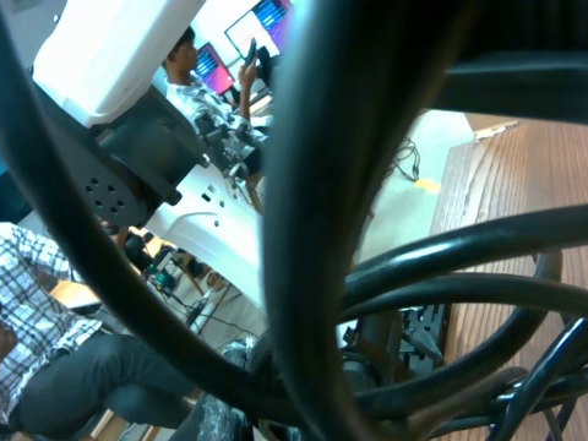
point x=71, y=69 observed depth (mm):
243
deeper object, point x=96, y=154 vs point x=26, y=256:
point x=26, y=256
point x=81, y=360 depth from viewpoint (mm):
961
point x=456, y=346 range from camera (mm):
482
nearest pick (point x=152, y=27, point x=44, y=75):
point x=152, y=27
